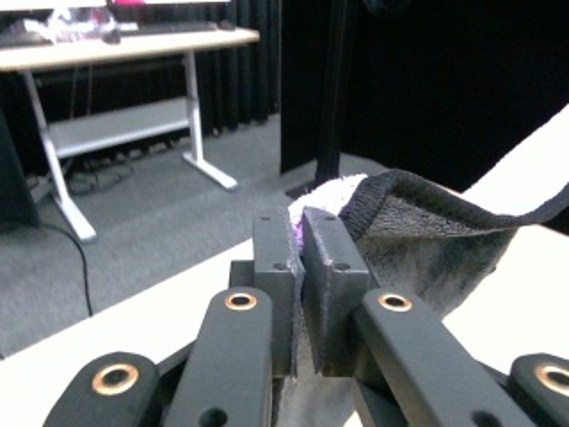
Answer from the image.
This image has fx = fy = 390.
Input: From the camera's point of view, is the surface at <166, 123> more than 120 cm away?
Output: Yep.
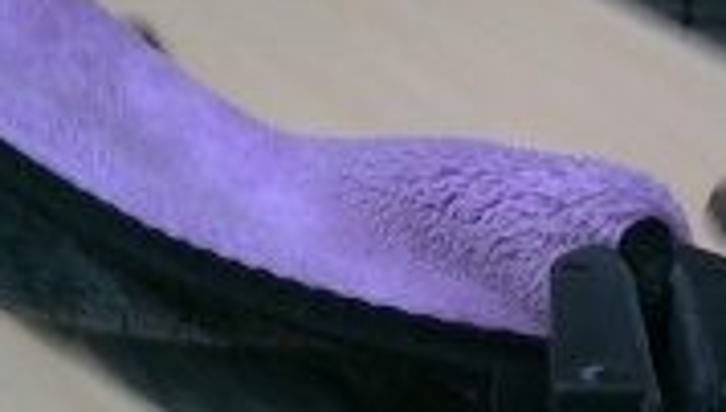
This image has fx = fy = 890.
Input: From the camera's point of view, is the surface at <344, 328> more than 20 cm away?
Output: Nope.
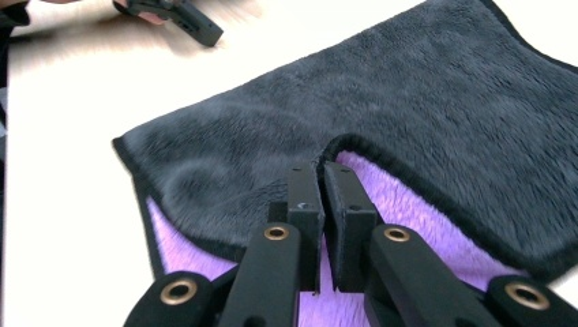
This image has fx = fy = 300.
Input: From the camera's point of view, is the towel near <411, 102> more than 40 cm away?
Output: Nope.
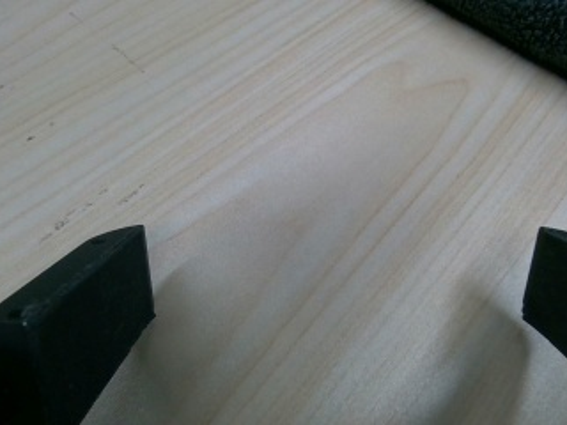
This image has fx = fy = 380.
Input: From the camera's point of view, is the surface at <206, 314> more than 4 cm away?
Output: Yep.
